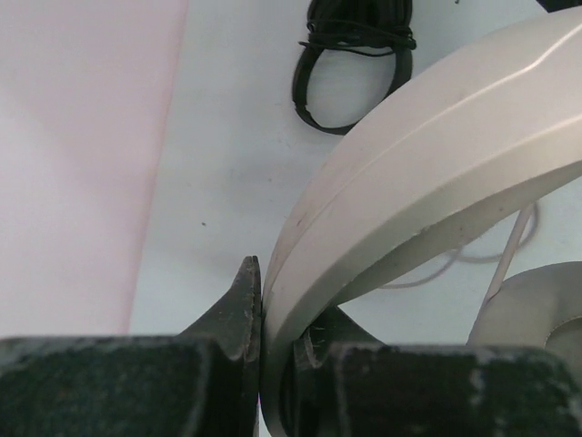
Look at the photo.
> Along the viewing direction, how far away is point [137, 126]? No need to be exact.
63 cm
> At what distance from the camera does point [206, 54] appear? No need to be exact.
63 cm
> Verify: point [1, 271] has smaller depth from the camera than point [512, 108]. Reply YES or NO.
NO
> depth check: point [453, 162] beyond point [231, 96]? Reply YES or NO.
NO
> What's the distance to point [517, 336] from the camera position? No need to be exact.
15 cm
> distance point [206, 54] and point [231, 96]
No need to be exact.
10 cm
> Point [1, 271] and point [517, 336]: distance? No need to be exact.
59 cm
